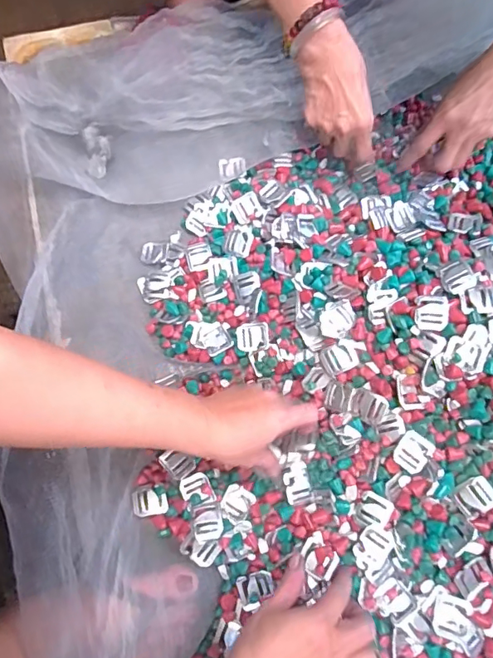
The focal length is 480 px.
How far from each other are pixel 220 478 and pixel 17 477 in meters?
0.192

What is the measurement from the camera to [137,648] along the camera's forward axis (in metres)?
0.414

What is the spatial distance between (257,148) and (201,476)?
0.409 meters

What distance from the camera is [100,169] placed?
608 millimetres

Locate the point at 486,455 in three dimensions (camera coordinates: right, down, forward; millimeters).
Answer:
(219, 116, 430)

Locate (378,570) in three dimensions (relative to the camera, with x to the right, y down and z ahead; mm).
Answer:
(125, 228, 441)

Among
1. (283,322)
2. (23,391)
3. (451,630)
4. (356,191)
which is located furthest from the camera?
(356,191)

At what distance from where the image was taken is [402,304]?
479 mm

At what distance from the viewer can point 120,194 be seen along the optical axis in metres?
0.610

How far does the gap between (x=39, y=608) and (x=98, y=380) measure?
8.12 inches

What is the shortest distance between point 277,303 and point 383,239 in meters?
0.136

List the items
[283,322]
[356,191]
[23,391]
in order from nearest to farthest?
1. [23,391]
2. [283,322]
3. [356,191]

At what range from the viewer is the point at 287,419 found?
439mm

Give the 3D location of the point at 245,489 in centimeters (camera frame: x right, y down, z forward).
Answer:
(-0.1, 16.6, 48.8)

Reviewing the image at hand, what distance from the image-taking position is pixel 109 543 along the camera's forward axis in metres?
0.453

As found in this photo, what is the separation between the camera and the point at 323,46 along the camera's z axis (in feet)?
1.650

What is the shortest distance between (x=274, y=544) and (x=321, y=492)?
0.068 m

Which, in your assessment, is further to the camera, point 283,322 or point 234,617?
point 283,322

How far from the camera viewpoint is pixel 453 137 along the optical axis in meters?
0.545

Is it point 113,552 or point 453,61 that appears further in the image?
point 453,61

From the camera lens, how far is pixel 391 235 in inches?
21.35

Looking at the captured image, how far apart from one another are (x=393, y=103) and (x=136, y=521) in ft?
1.955

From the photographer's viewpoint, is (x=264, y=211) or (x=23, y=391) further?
(x=264, y=211)
